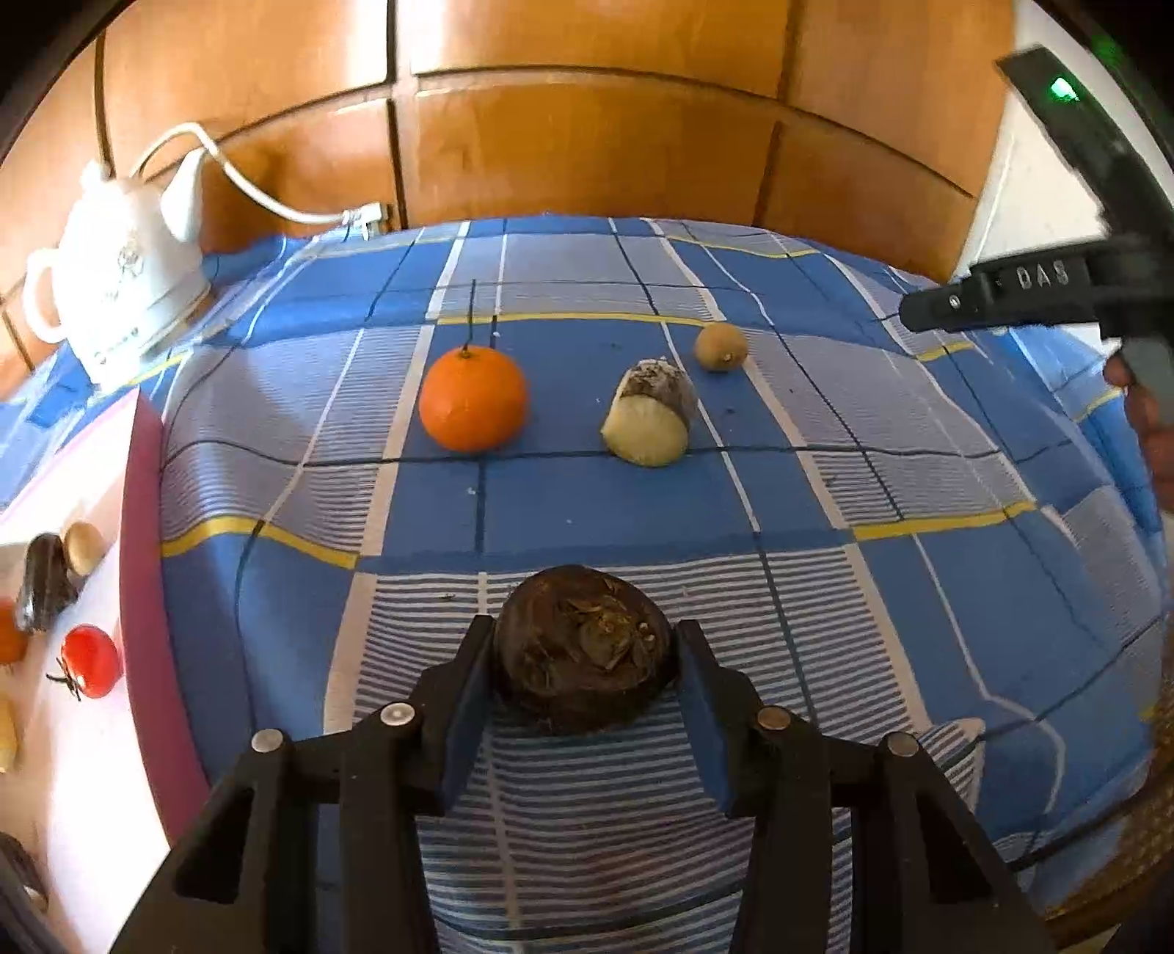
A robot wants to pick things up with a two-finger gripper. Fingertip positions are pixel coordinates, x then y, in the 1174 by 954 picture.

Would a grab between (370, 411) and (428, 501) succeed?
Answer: No

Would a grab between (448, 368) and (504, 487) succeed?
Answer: Yes

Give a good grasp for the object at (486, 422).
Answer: [[371, 439], [580, 399]]

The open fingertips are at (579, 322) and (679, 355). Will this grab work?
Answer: No

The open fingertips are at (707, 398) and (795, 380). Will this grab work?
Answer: No

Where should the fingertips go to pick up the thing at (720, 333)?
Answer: [[674, 341], [764, 370]]

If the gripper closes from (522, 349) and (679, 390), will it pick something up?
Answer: No

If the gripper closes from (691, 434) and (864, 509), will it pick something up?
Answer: No

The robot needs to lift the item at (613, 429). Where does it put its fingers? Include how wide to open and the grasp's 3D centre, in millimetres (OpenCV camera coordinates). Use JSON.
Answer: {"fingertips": [[588, 408], [713, 452]], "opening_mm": 52, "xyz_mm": [26, -32, 171]}

